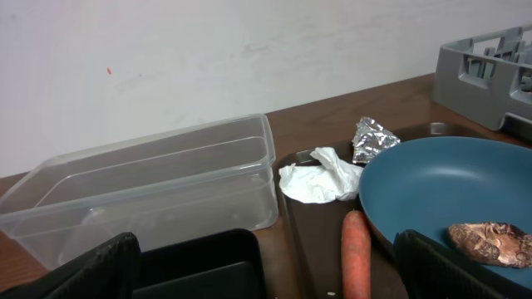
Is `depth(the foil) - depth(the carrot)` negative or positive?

Positive

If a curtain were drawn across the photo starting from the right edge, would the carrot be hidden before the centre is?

Yes

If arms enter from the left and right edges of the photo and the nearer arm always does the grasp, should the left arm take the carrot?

No

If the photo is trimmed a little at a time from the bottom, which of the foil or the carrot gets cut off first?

The carrot

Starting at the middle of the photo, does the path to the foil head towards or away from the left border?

Away from

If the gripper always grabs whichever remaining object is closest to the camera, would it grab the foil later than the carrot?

Yes

